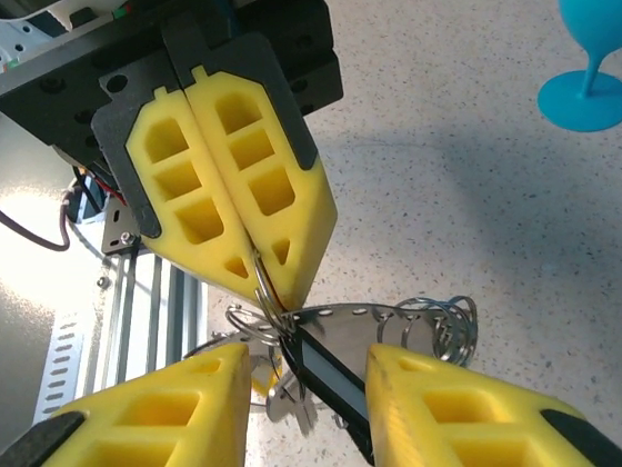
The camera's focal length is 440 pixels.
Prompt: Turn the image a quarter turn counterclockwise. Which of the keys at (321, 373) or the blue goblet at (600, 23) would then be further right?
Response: the keys

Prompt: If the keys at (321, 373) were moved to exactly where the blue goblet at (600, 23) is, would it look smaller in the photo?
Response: yes

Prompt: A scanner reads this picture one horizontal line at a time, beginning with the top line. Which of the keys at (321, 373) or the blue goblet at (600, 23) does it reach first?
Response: the blue goblet

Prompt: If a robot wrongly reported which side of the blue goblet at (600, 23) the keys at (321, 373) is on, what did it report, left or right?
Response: right

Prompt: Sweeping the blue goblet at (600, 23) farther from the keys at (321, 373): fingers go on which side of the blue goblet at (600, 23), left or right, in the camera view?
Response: left

